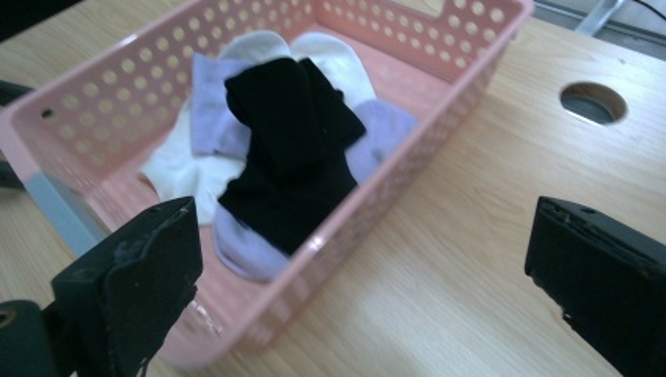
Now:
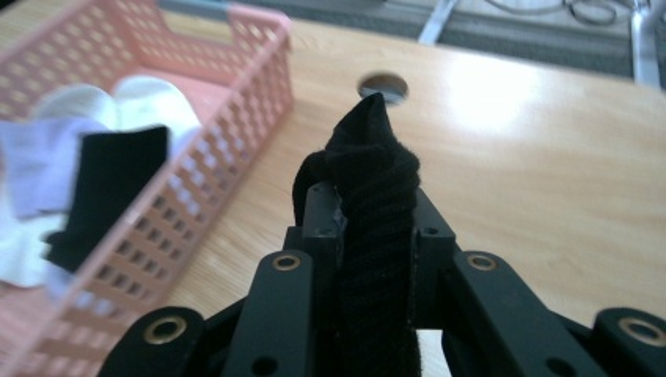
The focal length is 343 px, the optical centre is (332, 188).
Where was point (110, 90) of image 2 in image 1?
[289, 41]
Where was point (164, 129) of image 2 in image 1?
[341, 93]
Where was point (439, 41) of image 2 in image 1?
hidden
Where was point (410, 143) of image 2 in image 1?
[626, 177]
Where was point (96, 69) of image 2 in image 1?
[280, 18]
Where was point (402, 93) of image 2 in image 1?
[609, 111]
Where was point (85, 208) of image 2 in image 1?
[259, 160]
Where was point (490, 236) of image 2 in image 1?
out of view
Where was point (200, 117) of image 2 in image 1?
[376, 89]
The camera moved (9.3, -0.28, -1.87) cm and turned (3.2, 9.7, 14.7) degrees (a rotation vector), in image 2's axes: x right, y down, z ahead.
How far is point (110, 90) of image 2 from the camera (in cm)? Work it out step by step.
In image 1: (289, 41)
Lens distortion: small
Without the rotation = (289, 41) rotated by (-3.2, -9.7, -14.7) degrees = (195, 80)
Shift in x = 195 − 110 = 85 px
Pixels from centre = 195 − 332 = -137 px
Depth = (focal length × move right − pixels from centre × move ahead) / shift = (343 × 9.3 − (-137) × (-1.87)) / 85 = (3189.9 − 256.19) / 85 = 2933.71 / 85 = 34.5 cm
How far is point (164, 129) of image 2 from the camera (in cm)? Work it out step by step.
In image 1: (341, 93)
Lens distortion: small
Without the rotation = (341, 93) rotated by (-3.2, -9.7, -14.7) degrees = (261, 120)
Shift in x = 261 − 164 = 97 px
Pixels from centre = 261 − 332 = -71 px
Depth = (focal length × move right − pixels from centre × move ahead) / shift = (343 × 9.3 − (-71) × (-1.87)) / 97 = (3189.9 − 132.77) / 97 = 3057.13 / 97 = 31.5 cm
